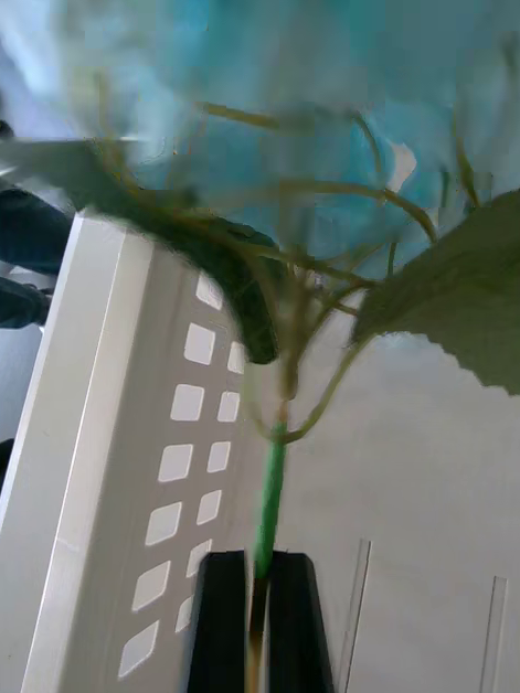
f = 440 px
The camera's distance to pixel (329, 520) is greater than its distance to pixel (113, 368) by 2.7 inches.
The camera is separated from the white perforated tray near (96, 361) by 5.9 inches.
The z-distance from the camera to pixel (172, 690) is 8.0 inches.
Relative to the camera, pixel (327, 547) sits at a depth of 8.4 inches.
Relative to the camera, pixel (268, 443) sits at a depth of 9.0 inches.
The z-distance from the camera to pixel (358, 631) is 8.0 inches.
From where the picture was taken, pixel (365, 448) is about 8.6 inches away.
Taking depth into account, pixel (268, 443) and the white perforated tray near (96, 361) are 4.3 inches apart.
